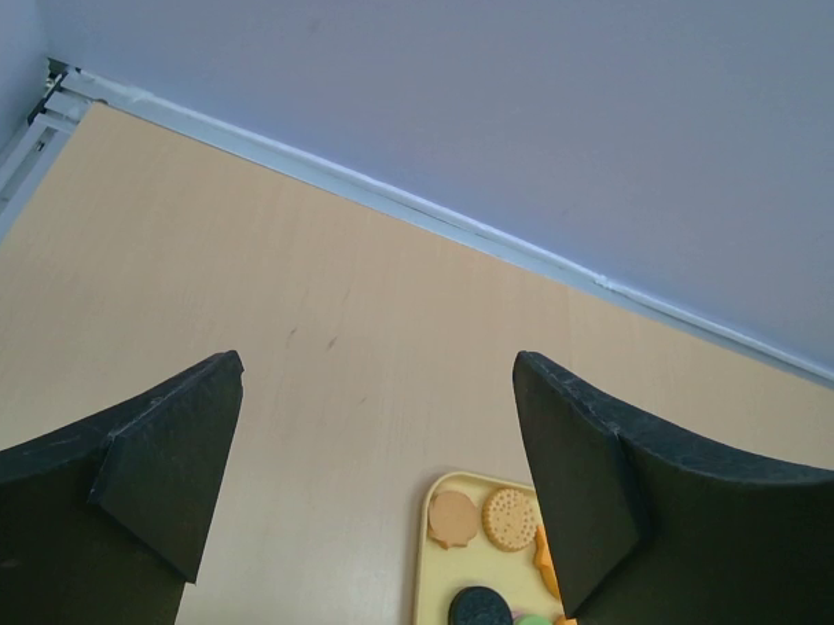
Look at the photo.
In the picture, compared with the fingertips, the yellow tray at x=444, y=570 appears lower.
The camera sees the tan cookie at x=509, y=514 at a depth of 435 mm.
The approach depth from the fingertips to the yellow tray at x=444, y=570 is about 15 mm.
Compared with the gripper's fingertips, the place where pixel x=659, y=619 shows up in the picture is lower.
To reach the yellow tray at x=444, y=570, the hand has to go right.
